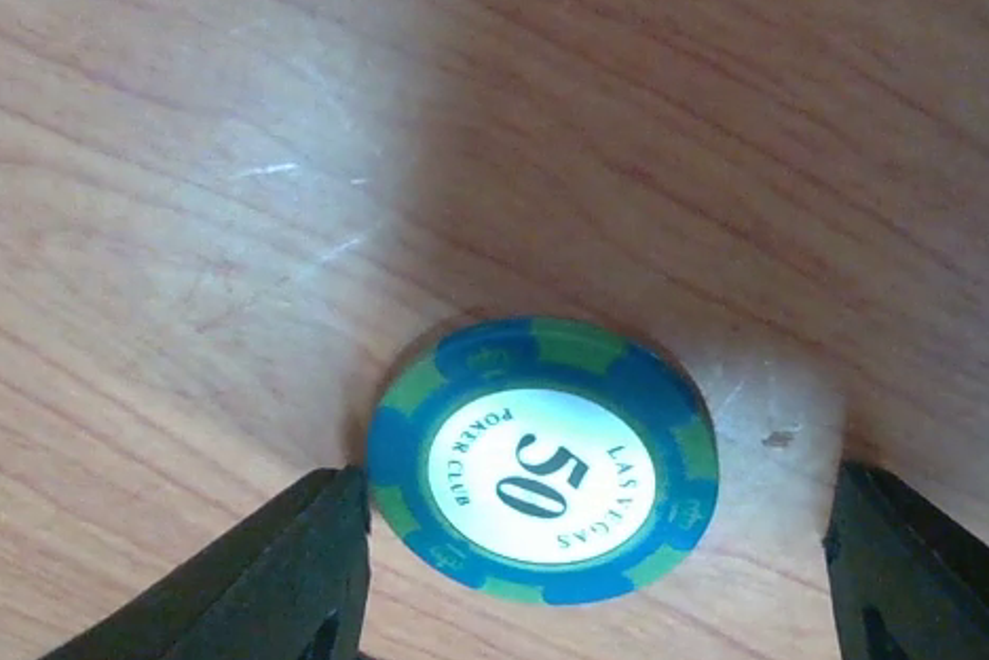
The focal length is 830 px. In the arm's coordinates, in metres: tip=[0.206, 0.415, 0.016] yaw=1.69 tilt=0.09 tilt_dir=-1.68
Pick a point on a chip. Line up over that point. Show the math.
Chip: at (542, 460)
Going straight down, the gripper lands at: (597, 510)
Error right in the image ≈ -0.006 m
Error up in the image ≈ 0.008 m
Image right, in the arm's axes = (cos(yaw), sin(yaw)) = (cos(1.69), sin(1.69)) = (-0.119, 0.993)
Image up, in the arm's axes = (-sin(yaw), cos(yaw)) = (-0.993, -0.119)
Move = error right × image right + error up × image up = -0.006 × (-0.119, 0.993) + 0.008 × (-0.993, -0.119) = (-0.007, -0.007) m
Goal = tip + move = (0.206, 0.415) + (-0.007, -0.007) = (0.199, 0.408) m
Length of the move = √((-0.007)² + (-0.007)²) = 0.010 m
Lined up before moving (within 0.02 m)? 0.010 < 0.02, so yes
